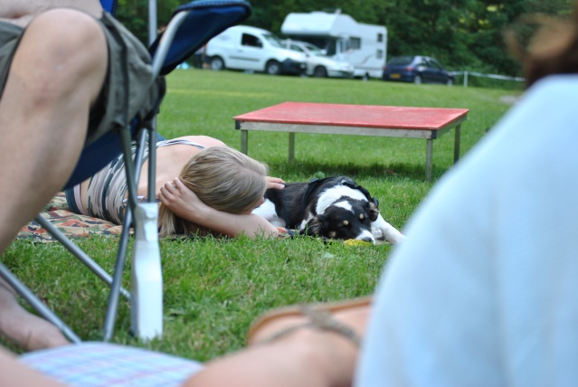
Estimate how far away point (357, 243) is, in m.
3.83
